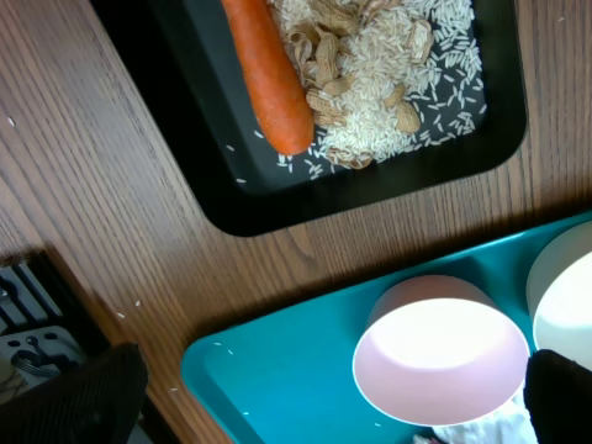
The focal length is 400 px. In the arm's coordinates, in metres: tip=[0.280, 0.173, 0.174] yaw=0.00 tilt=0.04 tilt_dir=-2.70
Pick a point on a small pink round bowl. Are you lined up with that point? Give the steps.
Small pink round bowl: at (440, 352)
Going straight down, the gripper lands at: (345, 150)
Offset right in the picture ≈ 0.081 m
Offset up in the picture ≈ -0.165 m
Picture right, in the arm's axes = (cos(yaw), sin(yaw)) = (cos(0.00), sin(0.00)) = (1.000, 0.000)
Picture up, in the arm's axes = (-sin(yaw), cos(yaw)) = (0.000, 1.000)
Move = offset right × picture right + offset up × picture up = 0.081 × (1.000, 0.000) + (-0.165) × (0.000, 1.000) = (0.081, -0.165) m
Target = tip + move = (0.280, 0.173) + (0.081, -0.165) = (0.361, 0.008) m
Length of the move = √(0.081² + (-0.165)²) = 0.184 m
Lined up (within 0.02 m)? 0.184 ≥ 0.02, so no
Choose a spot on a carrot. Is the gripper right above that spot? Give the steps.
Carrot: at (284, 116)
Going straight down, the gripper lands at: (345, 150)
Offset right in the picture ≈ -0.034 m
Offset up in the picture ≈ 0.024 m
Picture right, in the arm's axes = (cos(yaw), sin(yaw)) = (cos(0.00), sin(0.00)) = (1.000, 0.000)
Picture up, in the arm's axes = (-sin(yaw), cos(yaw)) = (0.000, 1.000)
Move = offset right × picture right + offset up × picture up = -0.034 × (1.000, 0.000) + 0.024 × (0.000, 1.000) = (-0.034, 0.024) m
Target = tip + move = (0.280, 0.173) + (-0.034, 0.024) = (0.246, 0.197) m
Length of the move = √((-0.034)² + 0.024²) = 0.042 m
Lined up (within 0.02 m)? 0.042 ≥ 0.02, so no
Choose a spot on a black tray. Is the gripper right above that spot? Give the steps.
Black tray: at (169, 35)
Going straight down, the gripper lands at: (345, 150)
Offset right in the picture ≈ -0.102 m
Offset up in the picture ≈ 0.064 m
Picture right, in the arm's axes = (cos(yaw), sin(yaw)) = (cos(0.00), sin(0.00)) = (1.000, 0.000)
Picture up, in the arm's axes = (-sin(yaw), cos(yaw)) = (0.000, 1.000)
Move = offset right × picture right + offset up × picture up = -0.102 × (1.000, 0.000) + 0.064 × (0.000, 1.000) = (-0.102, 0.064) m
Target = tip + move = (0.280, 0.173) + (-0.102, 0.064) = (0.178, 0.237) m
Length of the move = √((-0.102)² + 0.064²) = 0.120 m
Lined up (within 0.02 m)? 0.120 ≥ 0.02, so no
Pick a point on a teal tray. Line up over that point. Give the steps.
Teal tray: at (268, 369)
Going straight down, the gripper lands at: (345, 150)
Offset right in the picture ≈ -0.063 m
Offset up in the picture ≈ -0.200 m
Picture right, in the arm's axes = (cos(yaw), sin(yaw)) = (cos(0.00), sin(0.00)) = (1.000, 0.000)
Picture up, in the arm's axes = (-sin(yaw), cos(yaw)) = (0.000, 1.000)
Move = offset right × picture right + offset up × picture up = -0.063 × (1.000, 0.000) + (-0.200) × (0.000, 1.000) = (-0.063, -0.200) m
Target = tip + move = (0.280, 0.173) + (-0.063, -0.200) = (0.217, -0.027) m
Length of the move = √((-0.063)² + (-0.200)²) = 0.210 m
Lined up already (within 0.02 m)? 0.210 ≥ 0.02, so no
